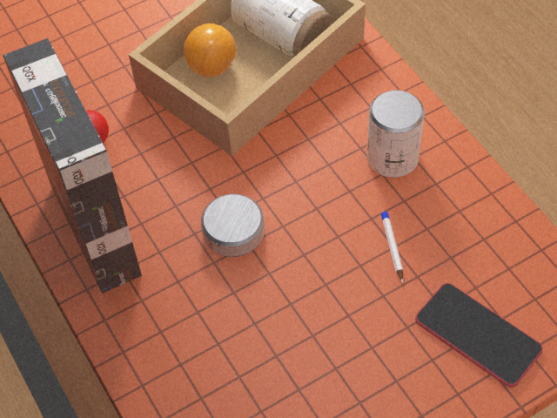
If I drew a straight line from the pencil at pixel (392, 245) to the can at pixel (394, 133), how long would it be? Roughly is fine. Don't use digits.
fifteen centimetres
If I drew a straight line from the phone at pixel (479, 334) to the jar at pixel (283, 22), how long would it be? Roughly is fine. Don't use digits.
fifty-five centimetres
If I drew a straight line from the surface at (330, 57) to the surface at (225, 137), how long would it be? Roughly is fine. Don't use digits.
twenty-two centimetres
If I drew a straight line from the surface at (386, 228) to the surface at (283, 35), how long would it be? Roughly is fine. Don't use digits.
thirty-four centimetres
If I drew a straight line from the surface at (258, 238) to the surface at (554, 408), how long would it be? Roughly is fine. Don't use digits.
ninety-eight centimetres
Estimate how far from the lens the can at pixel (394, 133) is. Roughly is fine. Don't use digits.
one hundred forty-one centimetres
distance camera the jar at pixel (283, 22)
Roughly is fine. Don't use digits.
one hundred fifty-six centimetres
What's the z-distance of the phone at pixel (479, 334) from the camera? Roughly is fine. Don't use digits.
one hundred thirty-five centimetres
